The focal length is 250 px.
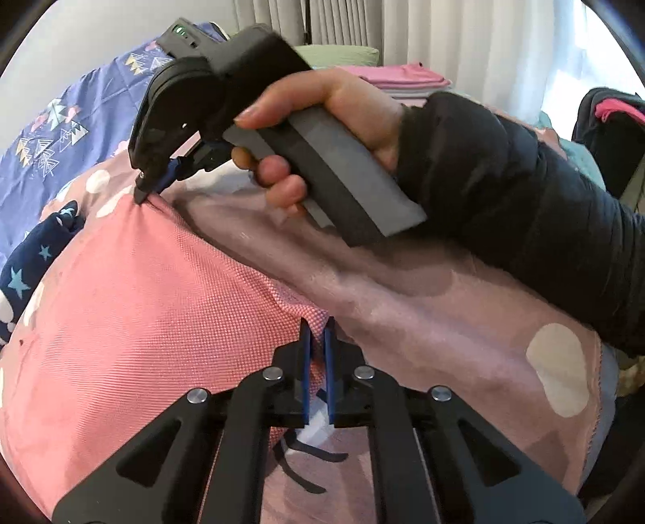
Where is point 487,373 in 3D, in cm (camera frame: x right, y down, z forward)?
(8.9, 5.9, 9.9)

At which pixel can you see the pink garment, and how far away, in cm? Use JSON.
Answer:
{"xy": [132, 322], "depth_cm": 12.3}

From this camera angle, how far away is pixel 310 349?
0.099 metres

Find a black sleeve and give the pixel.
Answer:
(523, 209)

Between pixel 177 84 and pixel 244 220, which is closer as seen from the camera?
pixel 177 84

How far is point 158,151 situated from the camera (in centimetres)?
13.0

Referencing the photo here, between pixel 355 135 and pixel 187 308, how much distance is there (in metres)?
0.127

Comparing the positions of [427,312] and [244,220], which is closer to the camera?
[427,312]

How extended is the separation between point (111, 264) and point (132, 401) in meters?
0.125

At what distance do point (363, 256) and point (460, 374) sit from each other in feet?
0.289

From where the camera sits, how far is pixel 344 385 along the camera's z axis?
7.5 cm

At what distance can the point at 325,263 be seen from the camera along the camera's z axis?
14.2 cm

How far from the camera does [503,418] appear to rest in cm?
8.4

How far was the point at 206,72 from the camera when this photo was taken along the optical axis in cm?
8.6

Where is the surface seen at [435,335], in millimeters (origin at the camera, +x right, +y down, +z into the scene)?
(60, 38, 113)

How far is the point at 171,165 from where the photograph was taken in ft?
0.556

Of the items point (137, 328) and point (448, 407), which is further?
point (137, 328)

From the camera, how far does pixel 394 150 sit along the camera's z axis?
0.109 m

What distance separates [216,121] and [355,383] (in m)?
0.143
